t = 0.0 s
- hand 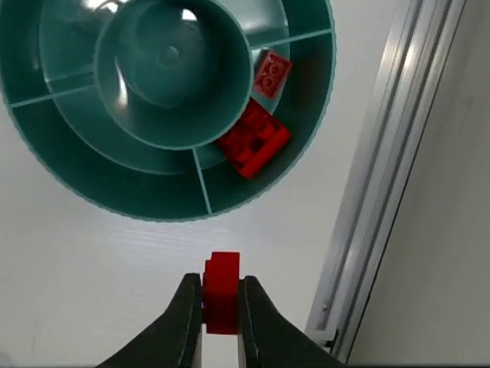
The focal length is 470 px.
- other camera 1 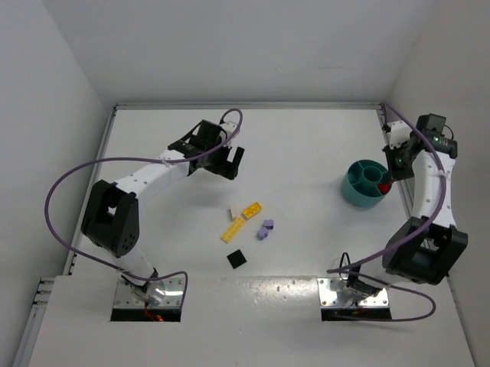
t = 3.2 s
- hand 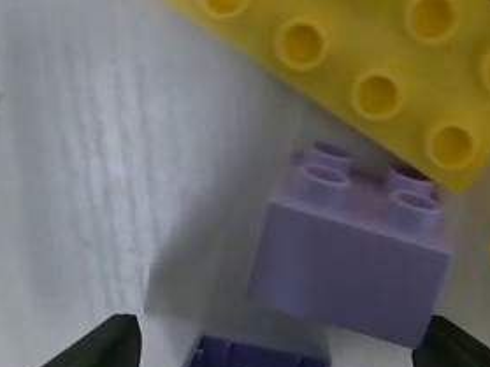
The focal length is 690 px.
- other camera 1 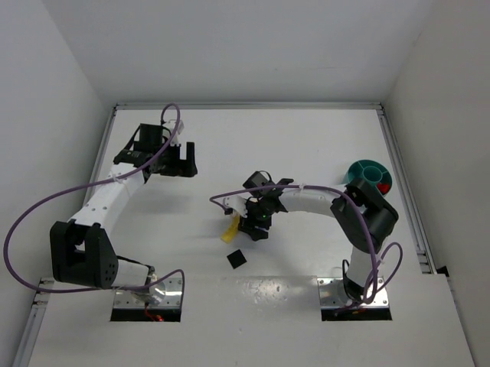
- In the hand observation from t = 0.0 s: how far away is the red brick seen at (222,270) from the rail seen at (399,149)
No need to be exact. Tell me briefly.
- Approximately 275 millimeters.
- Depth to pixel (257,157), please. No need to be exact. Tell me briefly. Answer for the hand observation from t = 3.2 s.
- About 140 millimeters from the camera.
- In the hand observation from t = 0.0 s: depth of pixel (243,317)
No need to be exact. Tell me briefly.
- The depth is 110 millimeters.
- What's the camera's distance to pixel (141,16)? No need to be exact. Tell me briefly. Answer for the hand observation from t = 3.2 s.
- Somewhere near 136 millimeters.
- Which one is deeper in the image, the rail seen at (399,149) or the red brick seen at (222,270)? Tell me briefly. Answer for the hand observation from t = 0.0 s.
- The rail is further away.
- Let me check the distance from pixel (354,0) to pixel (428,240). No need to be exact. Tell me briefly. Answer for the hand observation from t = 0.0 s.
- It comes to 184 millimeters.
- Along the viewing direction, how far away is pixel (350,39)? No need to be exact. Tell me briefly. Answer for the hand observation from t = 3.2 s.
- I'd say 121 millimeters.
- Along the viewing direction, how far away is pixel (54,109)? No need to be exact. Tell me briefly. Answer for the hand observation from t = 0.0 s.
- Its depth is about 243 millimeters.
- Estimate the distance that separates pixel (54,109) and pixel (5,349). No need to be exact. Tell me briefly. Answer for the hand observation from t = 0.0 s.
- 209 millimeters or so.
